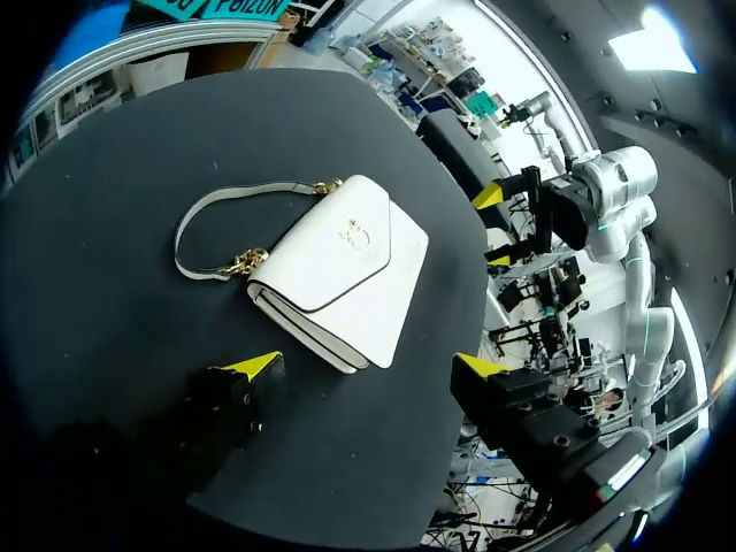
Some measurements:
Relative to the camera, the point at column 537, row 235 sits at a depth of 0.286 m.
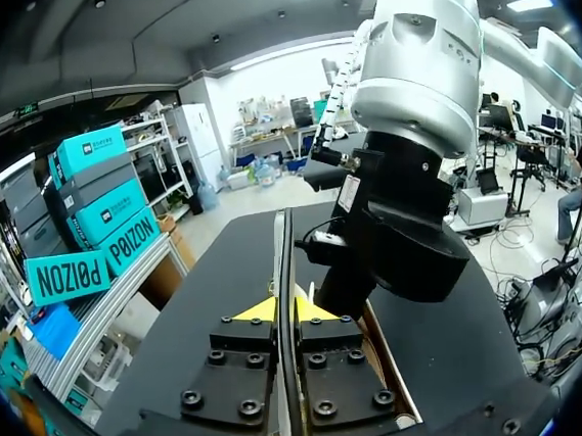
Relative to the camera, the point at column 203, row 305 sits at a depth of 0.428 m.
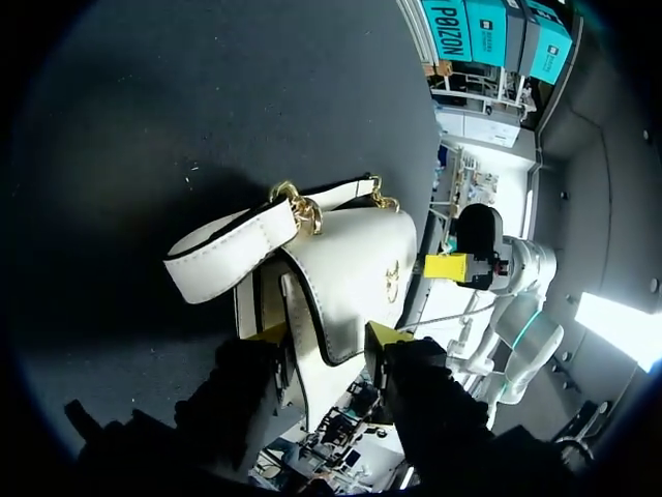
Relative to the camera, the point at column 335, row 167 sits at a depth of 0.174 m.
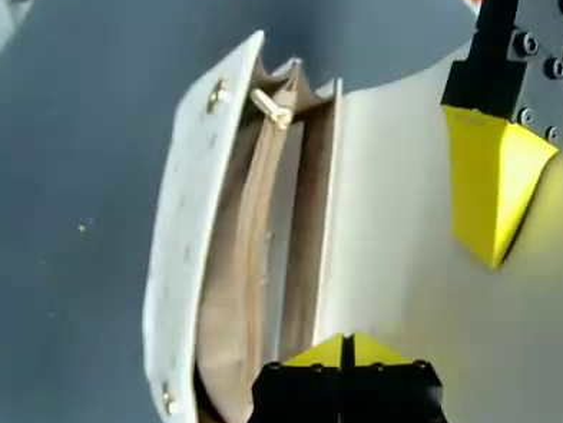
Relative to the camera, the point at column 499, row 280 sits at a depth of 0.073 m.
